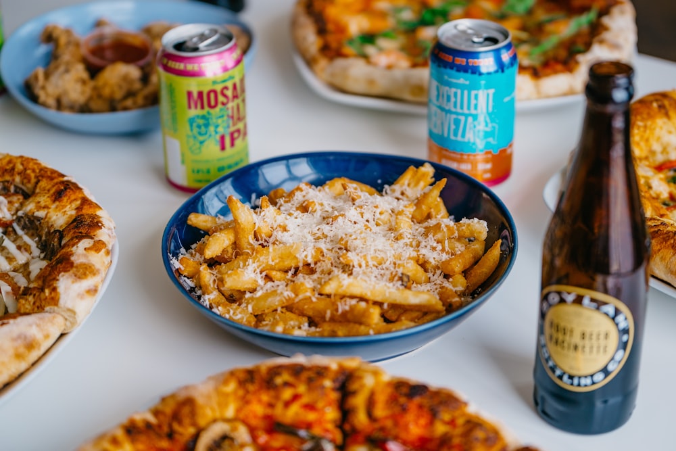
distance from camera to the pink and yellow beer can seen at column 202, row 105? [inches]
Approximately 36.7 inches
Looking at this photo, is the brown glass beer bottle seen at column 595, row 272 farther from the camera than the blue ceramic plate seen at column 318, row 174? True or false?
False
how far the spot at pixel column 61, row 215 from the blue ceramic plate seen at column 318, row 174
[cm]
Approximately 19.5 centimeters
